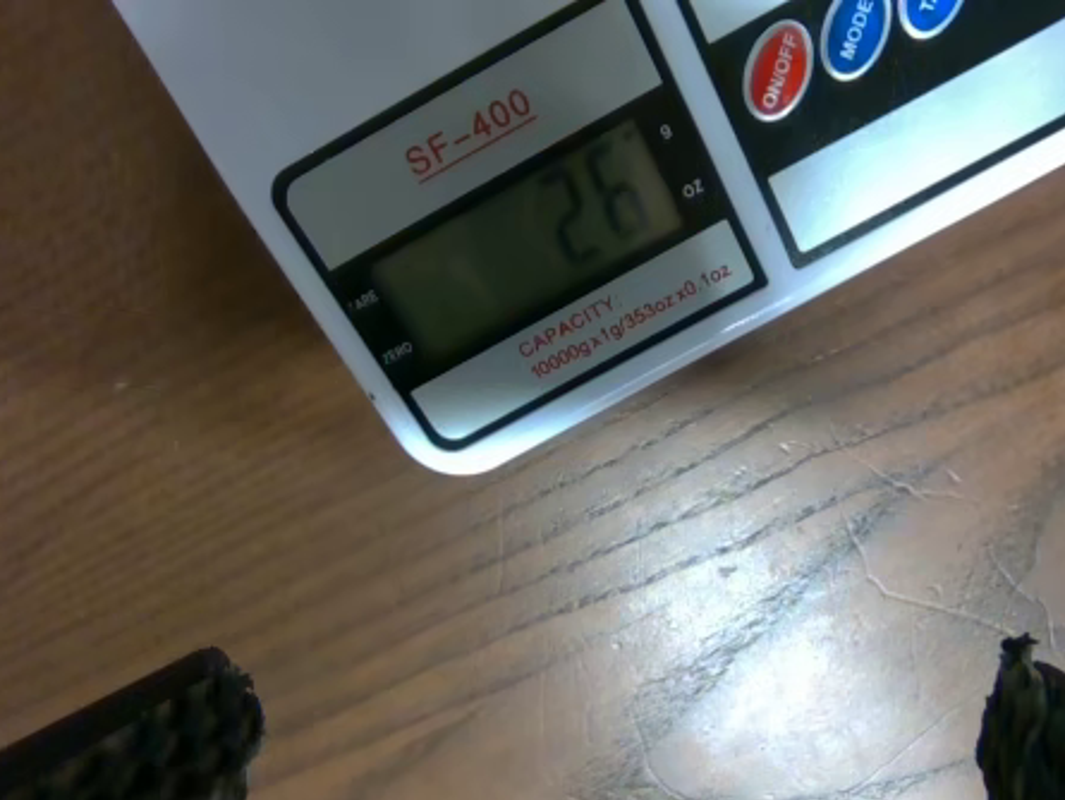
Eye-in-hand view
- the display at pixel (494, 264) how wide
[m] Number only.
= 0.021
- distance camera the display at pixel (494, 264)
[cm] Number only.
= 13.5
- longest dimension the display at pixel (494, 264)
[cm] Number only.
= 5.1
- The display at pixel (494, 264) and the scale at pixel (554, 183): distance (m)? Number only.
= 0.017
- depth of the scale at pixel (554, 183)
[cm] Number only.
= 13.2
